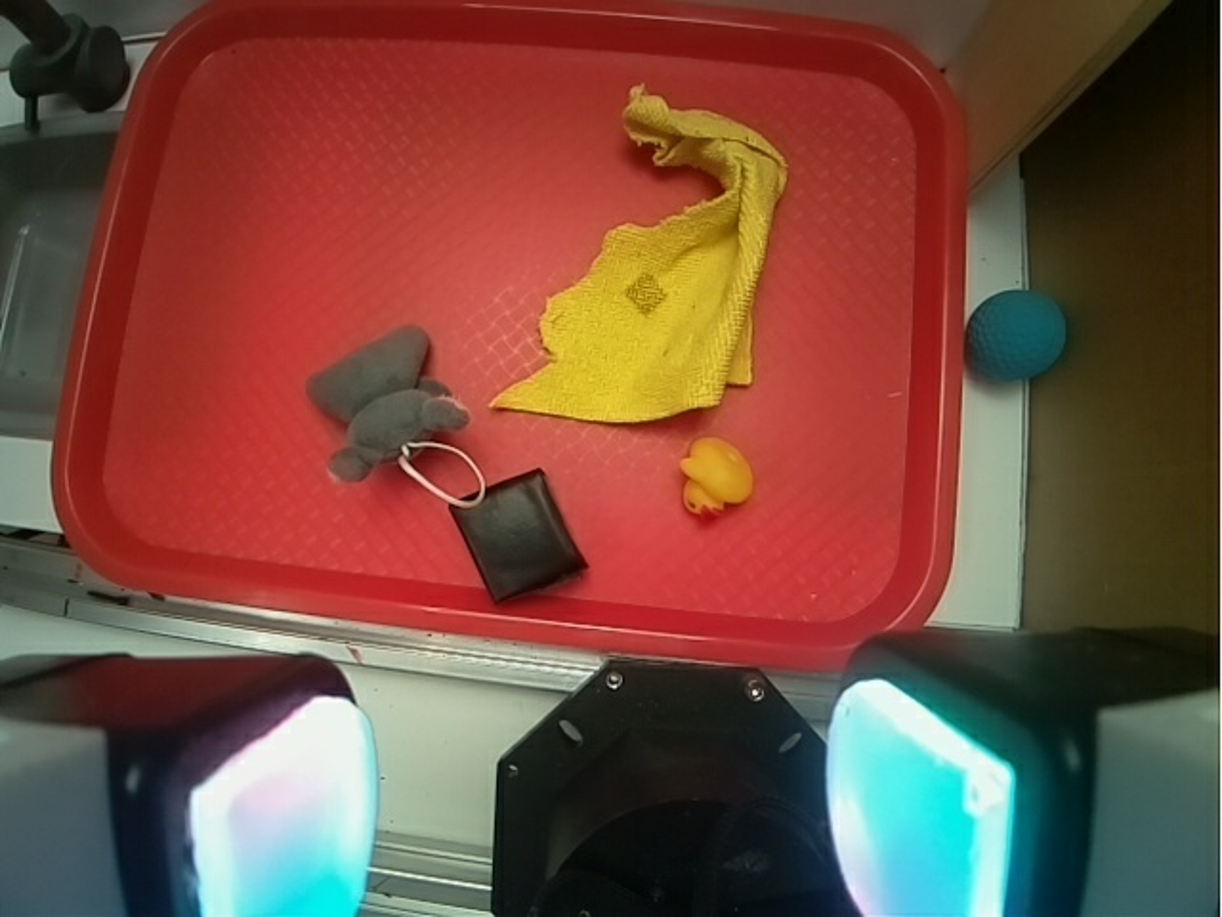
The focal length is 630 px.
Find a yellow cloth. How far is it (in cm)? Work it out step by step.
Position in the image: (667, 316)
Edges: (607, 423), (741, 123)
Span in the image = sqrt((741 - 607)^2 + (423 - 123)^2) = 329 px
Actual span ≈ 14.6 cm
Distance = focal length * actual span / span in the image = 630 * 14.6 / 329 = 28.0 cm
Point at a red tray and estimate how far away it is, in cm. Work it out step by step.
Position in the image: (231, 554)
Edges: (87, 275), (962, 357)
Span in the image = sqrt((962 - 87)^2 + (357 - 275)^2) = 879 px
Actual span ≈ 41.1 cm
Distance = focal length * actual span / span in the image = 630 * 41.1 / 879 = 29.5 cm
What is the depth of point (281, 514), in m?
0.29
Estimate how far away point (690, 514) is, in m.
0.28
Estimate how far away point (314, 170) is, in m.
0.30
